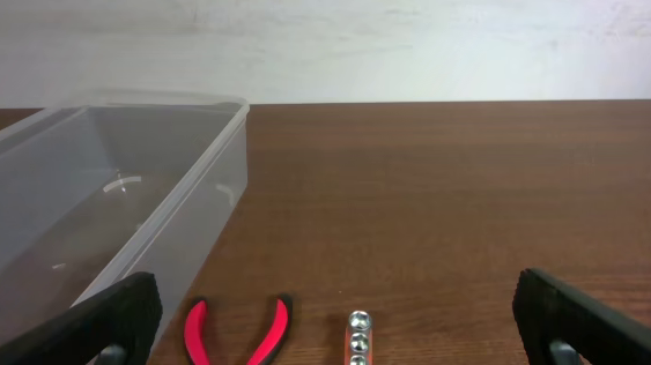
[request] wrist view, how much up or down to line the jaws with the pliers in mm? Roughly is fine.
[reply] down: 148mm
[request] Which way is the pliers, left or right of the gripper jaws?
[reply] left
